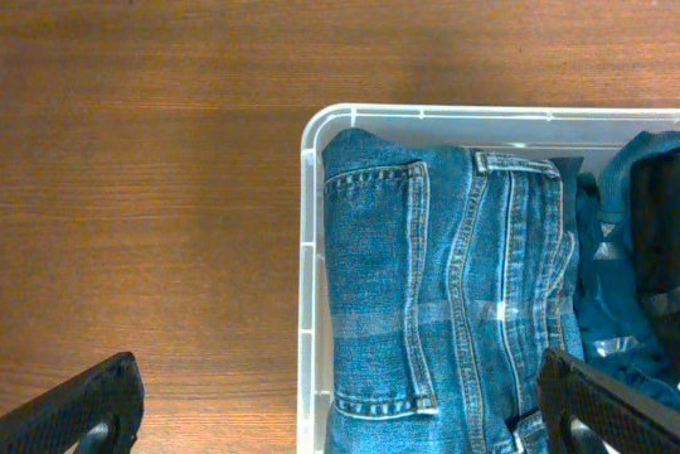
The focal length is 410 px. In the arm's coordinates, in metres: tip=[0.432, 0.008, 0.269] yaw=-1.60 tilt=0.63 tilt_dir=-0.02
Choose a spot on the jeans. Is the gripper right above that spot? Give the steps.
Jeans: pixel (451, 252)
Where the gripper would land: (342, 329)
Offset right in the image ≈ 0.071 m
Offset up in the image ≈ 0.048 m
Image right, in the arm's axes = (cos(yaw), sin(yaw)) = (cos(-1.60), sin(-1.60)) = (-0.029, -1.000)
Image up, in the arm's axes = (-sin(yaw), cos(yaw)) = (1.000, -0.029)
Move = offset right × image right + offset up × image up = 0.071 × (-0.029, -1.000) + 0.048 × (1.000, -0.029) = (0.046, -0.072) m
Target = tip + move = (0.432, 0.008) + (0.046, -0.072) = (0.478, -0.064) m
Distance to move = √(0.046² + (-0.072)²) = 0.085 m
Lined up (within 0.02 m)? 0.085 ≥ 0.02, so no
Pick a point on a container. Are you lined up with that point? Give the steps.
Container: pixel (538, 133)
Where the gripper would land: (342, 329)
Offset right in the image ≈ 0.130 m
Offset up in the image ≈ 0.129 m
Image right, in the arm's axes = (cos(yaw), sin(yaw)) = (cos(-1.60), sin(-1.60)) = (-0.029, -1.000)
Image up, in the arm's axes = (-sin(yaw), cos(yaw)) = (1.000, -0.029)
Move = offset right × image right + offset up × image up = 0.130 × (-0.029, -1.000) + 0.129 × (1.000, -0.029) = (0.125, -0.134) m
Target = tip + move = (0.432, 0.008) + (0.125, -0.134) = (0.557, -0.126) m
Distance to move = √(0.125² + (-0.134)²) = 0.183 m
Lined up (within 0.02 m)? 0.183 ≥ 0.02, so no
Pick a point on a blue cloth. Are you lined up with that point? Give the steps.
Blue cloth: pixel (622, 346)
Where the gripper would land: (342, 329)
Offset right in the image ≈ 0.208 m
Offset up in the image ≈ -0.015 m
Image right, in the arm's axes = (cos(yaw), sin(yaw)) = (cos(-1.60), sin(-1.60)) = (-0.029, -1.000)
Image up, in the arm's axes = (-sin(yaw), cos(yaw)) = (1.000, -0.029)
Move = offset right × image right + offset up × image up = 0.208 × (-0.029, -1.000) + (-0.015) × (1.000, -0.029) = (-0.021, -0.208) m
Target = tip + move = (0.432, 0.008) + (-0.021, -0.208) = (0.411, -0.200) m
Distance to move = √((-0.021)² + (-0.208)²) = 0.209 m
Lined up (within 0.02 m)? 0.209 ≥ 0.02, so no
